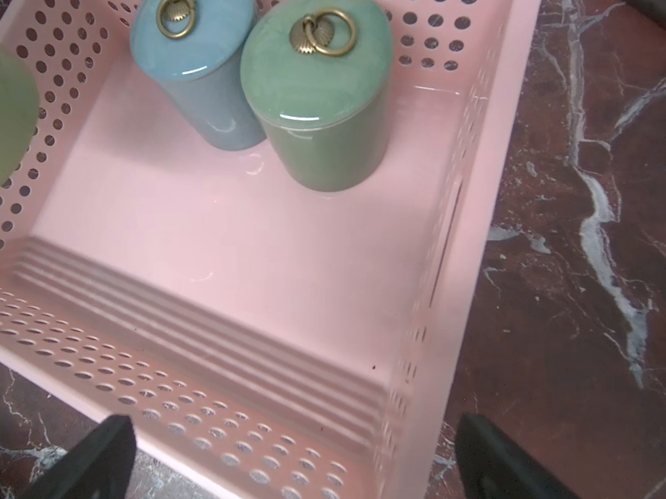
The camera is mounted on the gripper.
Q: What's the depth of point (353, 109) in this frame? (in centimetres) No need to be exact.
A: 16 centimetres
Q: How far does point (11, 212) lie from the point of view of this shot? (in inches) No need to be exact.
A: 10 inches
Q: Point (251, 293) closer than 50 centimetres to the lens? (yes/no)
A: yes
